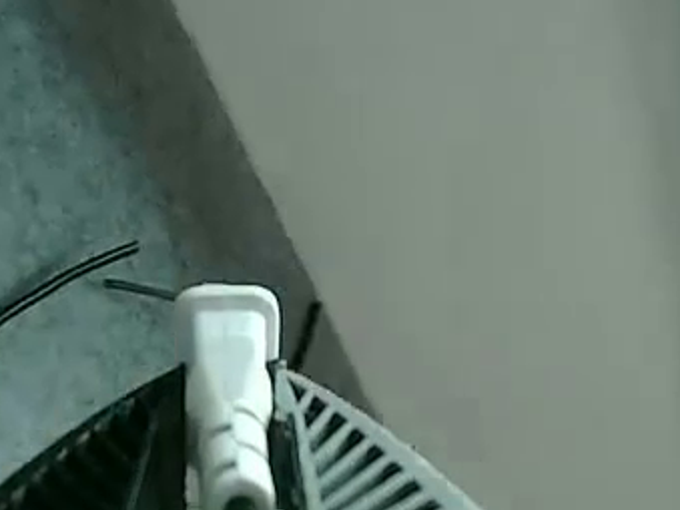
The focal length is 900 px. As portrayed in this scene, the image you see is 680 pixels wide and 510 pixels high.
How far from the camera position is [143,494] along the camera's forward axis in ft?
0.342

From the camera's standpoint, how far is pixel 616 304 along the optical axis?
534mm

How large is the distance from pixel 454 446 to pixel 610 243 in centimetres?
21.9

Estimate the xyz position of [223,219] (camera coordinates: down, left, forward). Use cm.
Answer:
(-1.8, 6.1, 47.0)

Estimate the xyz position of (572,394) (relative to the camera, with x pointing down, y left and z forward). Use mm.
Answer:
(89, -147, 593)

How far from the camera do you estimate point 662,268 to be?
1.669 ft

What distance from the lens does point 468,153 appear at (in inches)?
18.99

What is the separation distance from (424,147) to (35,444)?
10.24 inches

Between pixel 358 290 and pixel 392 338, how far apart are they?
4.6cm

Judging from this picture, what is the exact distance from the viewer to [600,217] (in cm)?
49.4

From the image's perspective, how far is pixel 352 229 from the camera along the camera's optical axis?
533mm

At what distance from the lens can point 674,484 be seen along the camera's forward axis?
63.3cm

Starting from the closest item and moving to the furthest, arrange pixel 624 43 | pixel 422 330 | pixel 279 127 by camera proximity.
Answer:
pixel 624 43, pixel 279 127, pixel 422 330

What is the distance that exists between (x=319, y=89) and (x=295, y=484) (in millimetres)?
383

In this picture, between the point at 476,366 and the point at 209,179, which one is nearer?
the point at 209,179

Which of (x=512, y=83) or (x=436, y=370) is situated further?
(x=436, y=370)

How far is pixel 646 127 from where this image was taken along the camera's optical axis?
0.452 meters

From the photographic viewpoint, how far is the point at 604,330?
54.9 centimetres

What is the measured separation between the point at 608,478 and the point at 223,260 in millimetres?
340

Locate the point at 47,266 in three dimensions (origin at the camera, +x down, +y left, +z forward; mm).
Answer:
(4, 110, 332)

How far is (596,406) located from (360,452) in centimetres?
52.0

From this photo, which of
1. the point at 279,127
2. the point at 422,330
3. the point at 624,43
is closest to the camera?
the point at 624,43

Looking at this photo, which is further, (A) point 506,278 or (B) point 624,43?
(A) point 506,278
